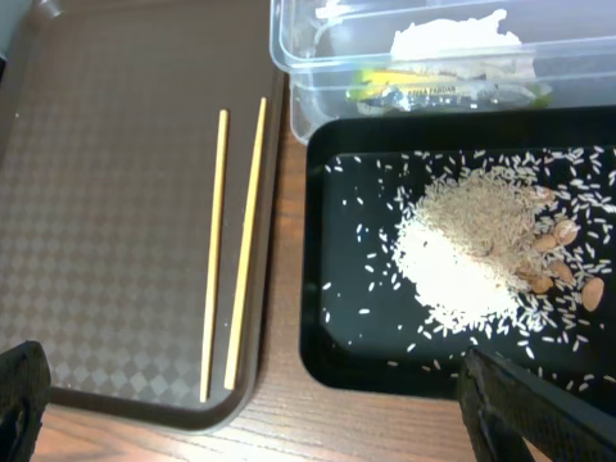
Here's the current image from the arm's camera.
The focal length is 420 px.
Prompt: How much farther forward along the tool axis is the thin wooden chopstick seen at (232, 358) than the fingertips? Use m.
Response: 0.170 m.

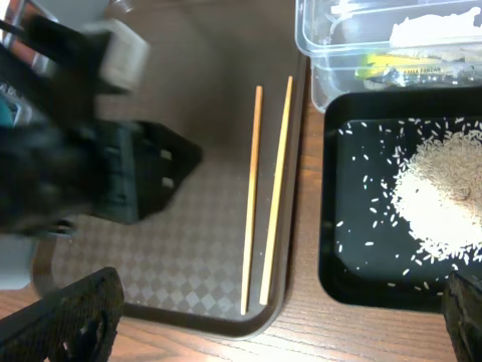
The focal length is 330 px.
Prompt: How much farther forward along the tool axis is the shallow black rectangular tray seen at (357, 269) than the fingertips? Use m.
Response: 0.166 m.

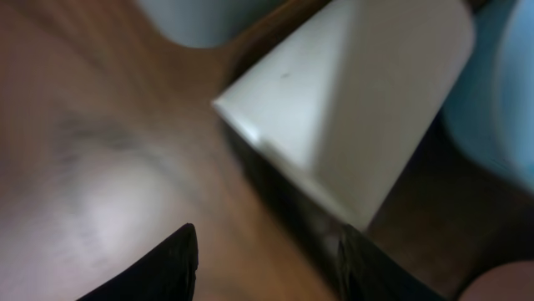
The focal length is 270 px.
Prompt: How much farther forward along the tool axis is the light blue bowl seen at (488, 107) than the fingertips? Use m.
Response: 0.046 m.

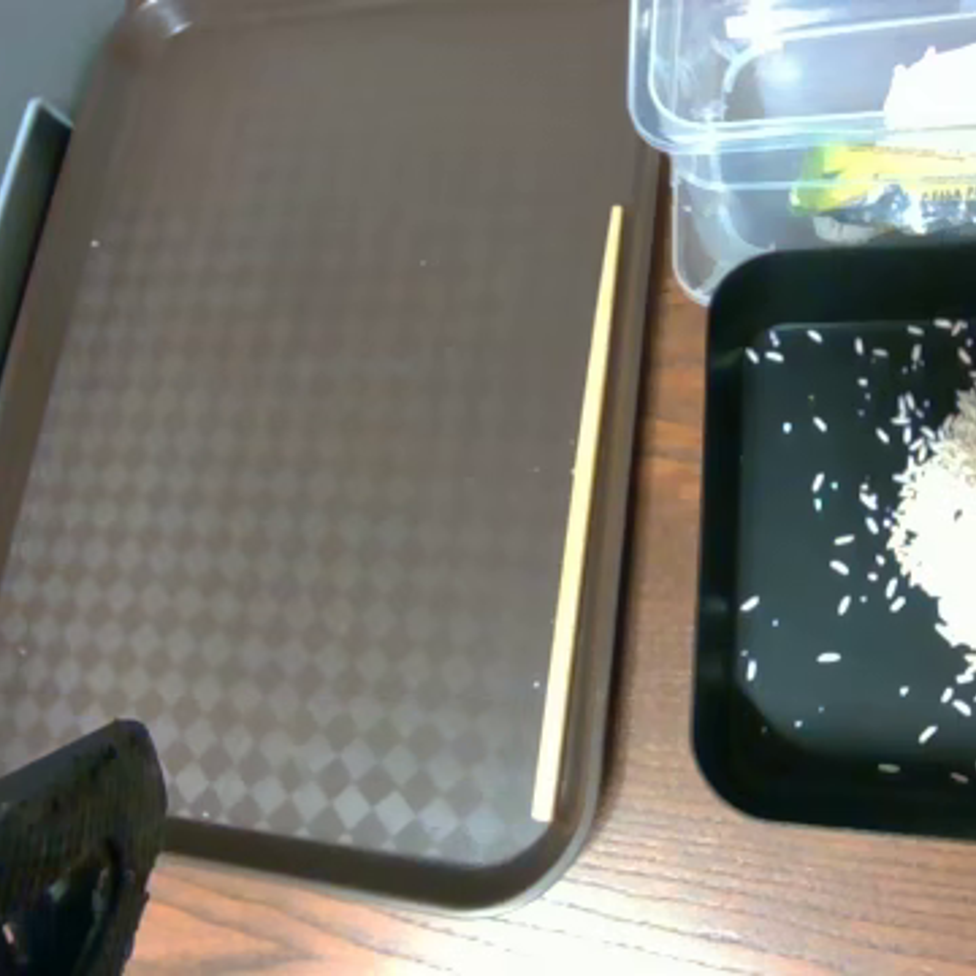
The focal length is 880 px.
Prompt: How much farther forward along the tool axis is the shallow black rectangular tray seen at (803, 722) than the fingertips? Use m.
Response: 0.166 m.

